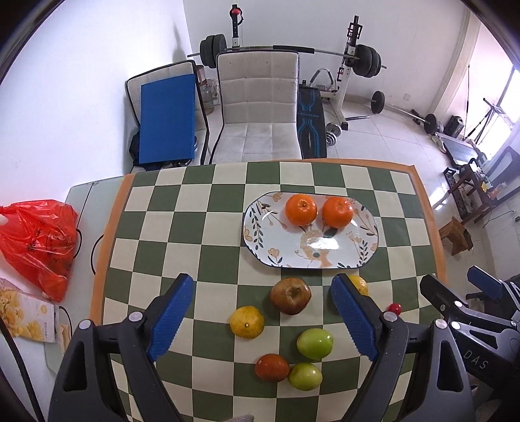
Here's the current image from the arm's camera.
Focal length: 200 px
**Question:** To widen the gap between the brown apple and the small red fruit @ (392, 306) by moving only the brown apple, should it be shoved right or left in the image?
[A] right
[B] left
**Answer:** [B] left

**Question:** If the small red fruit @ (392, 306) had been mistakenly moved to exactly where the brown apple is, which way would it need to go back in the image, right or left?
[A] left
[B] right
**Answer:** [B] right

